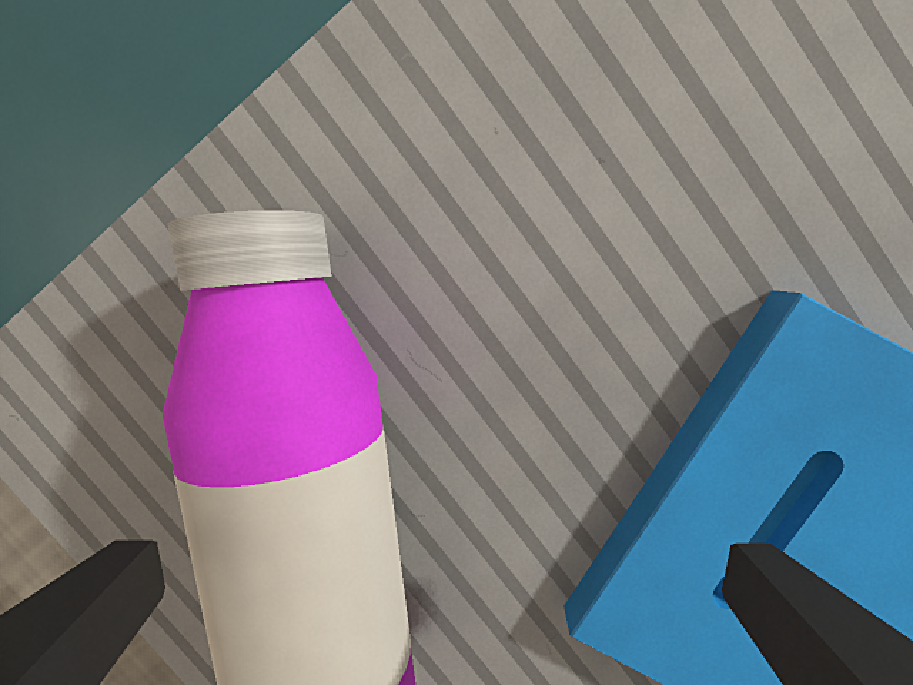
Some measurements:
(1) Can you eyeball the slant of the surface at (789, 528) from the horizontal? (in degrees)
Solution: 88°
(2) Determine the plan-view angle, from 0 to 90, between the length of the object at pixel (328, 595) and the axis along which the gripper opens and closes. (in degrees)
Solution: 84°
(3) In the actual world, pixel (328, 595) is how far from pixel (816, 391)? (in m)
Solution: 0.11 m
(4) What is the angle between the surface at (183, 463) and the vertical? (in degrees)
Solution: 60°
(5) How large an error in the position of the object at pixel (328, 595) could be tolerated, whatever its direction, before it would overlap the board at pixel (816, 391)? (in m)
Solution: 0.04 m
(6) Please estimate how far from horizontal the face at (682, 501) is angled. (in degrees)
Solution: 0°
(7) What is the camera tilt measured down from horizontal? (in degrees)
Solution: 79°
